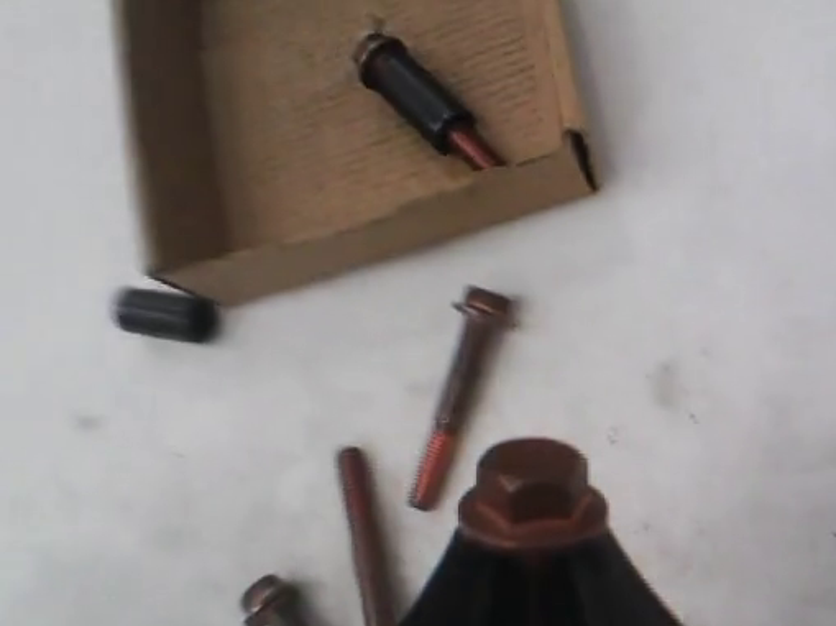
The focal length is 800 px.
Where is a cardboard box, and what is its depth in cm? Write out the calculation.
Location: (166, 166)
Edges: (135, 158), (582, 102)
Size in pixels = √((582 − 135)² + (158 − 102)²) = 450 px
True size ≈ 14.8 cm
Distance from the camera = focal length × true size ÷ size in pixels = 800 × 14.8 ÷ 450 = 26.3 cm
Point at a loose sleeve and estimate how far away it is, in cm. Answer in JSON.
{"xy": [166, 311], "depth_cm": 27.6}
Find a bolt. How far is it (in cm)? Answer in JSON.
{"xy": [532, 503], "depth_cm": 10.5}
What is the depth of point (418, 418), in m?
0.254
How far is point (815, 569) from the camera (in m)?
0.216
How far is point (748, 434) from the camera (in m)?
0.226
